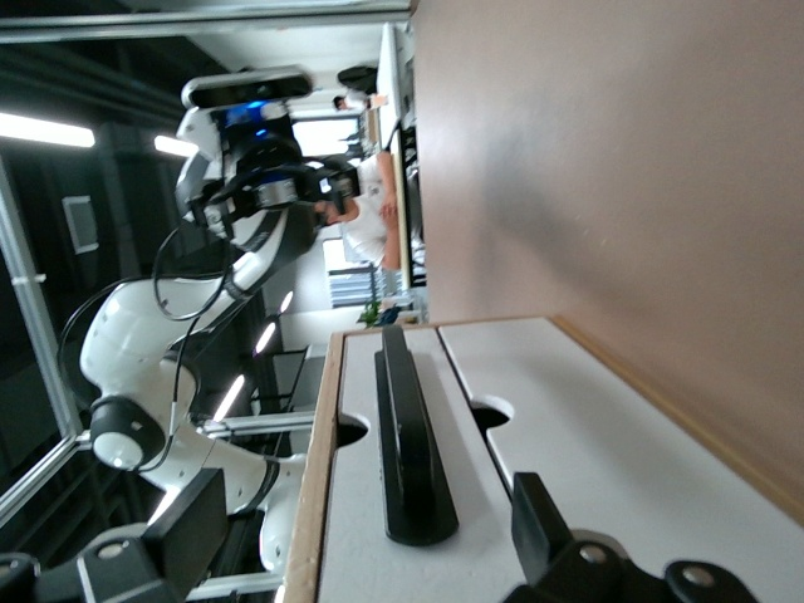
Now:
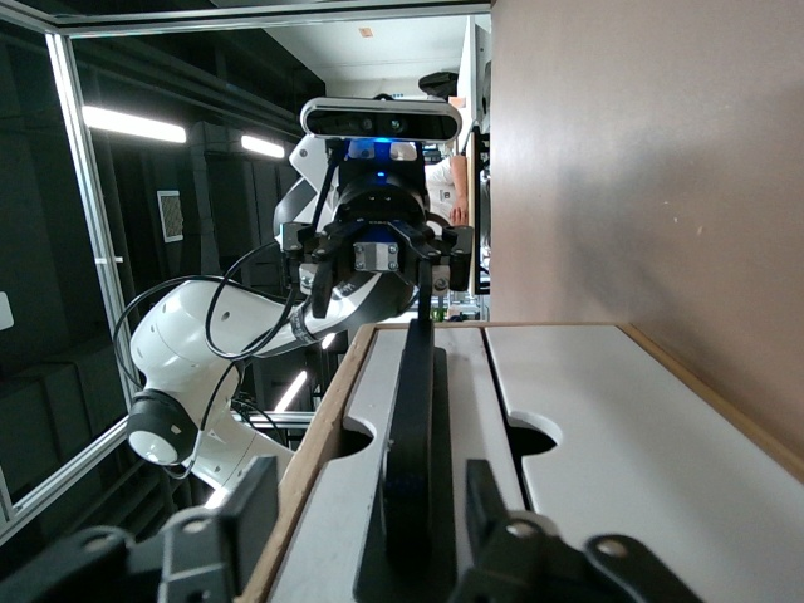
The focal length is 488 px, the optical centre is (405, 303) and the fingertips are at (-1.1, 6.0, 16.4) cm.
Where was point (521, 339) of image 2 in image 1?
[470, 336]
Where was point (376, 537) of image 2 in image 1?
[395, 495]
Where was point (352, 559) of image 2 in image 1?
[378, 514]
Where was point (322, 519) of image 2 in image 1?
[346, 490]
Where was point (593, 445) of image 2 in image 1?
[538, 417]
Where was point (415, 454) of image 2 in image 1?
[419, 432]
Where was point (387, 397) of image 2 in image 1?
[371, 394]
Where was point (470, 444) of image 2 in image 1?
[445, 423]
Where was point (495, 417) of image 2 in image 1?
[461, 401]
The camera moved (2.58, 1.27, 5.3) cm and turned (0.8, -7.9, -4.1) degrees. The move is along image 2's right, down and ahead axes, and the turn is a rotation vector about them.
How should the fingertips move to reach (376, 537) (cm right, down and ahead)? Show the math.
In image 1: (395, 495)
Lens distortion: small
Corrected for the turn = (395, 495) rotated by (-0.8, 7.9, 4.1) degrees = (448, 505)
Parallax in x = 448 − 376 = 72 px
Pixels from centre = 448 − 405 = 43 px
Depth = (focal length × move right − pixels from centre × move ahead) ÷ parallax = (488 × 2.58 − 43 × 5.3) ÷ 72 = (1259.04 − 227.9) ÷ 72 = 1031.14 ÷ 72 = 14.3 cm
Right of the camera = (x − centre x) × depth ÷ focal length = (376 − 405) × 14.3 ÷ 488 = -0.8 cm
Down from the camera = (y − centre y) × depth ÷ focal length = (537 − 303) × 14.3 ÷ 488 = 6.9 cm
Offset = (right, down, depth) − fingertips = (-0.8, 6.9, 14.3) − (-1.1, 6.0, 16.4) = (0.3, 0.9, -2.1) cm
Between the fingers? yes
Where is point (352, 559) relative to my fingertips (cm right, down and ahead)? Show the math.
In image 1: (378, 514)
Lens distortion: small
Corrected for the turn = (378, 514) rotated by (-0.8, 7.9, 4.1) degrees = (430, 522)
Parallax in x = 430 − 352 = 78 px
Pixels from centre = 430 − 405 = 25 px
Depth = (focal length × move right − pixels from centre × move ahead) ÷ parallax = (488 × 2.58 − 25 × 5.3) ÷ 78 = (1259.04 − 132.5) ÷ 78 = 1126.54 ÷ 78 = 14.4 cm
Right of the camera = (x − centre x) × depth ÷ focal length = (352 − 405) × 14.4 ÷ 488 = -1.6 cm
Down from the camera = (y − centre y) × depth ÷ focal length = (559 − 303) × 14.4 ÷ 488 = 7.6 cm
Offset = (right, down, depth) − fingertips = (-1.6, 7.6, 14.4) − (-1.1, 6.0, 16.4) = (-0.5, 1.6, -2.0) cm
Between the fingers? maybe
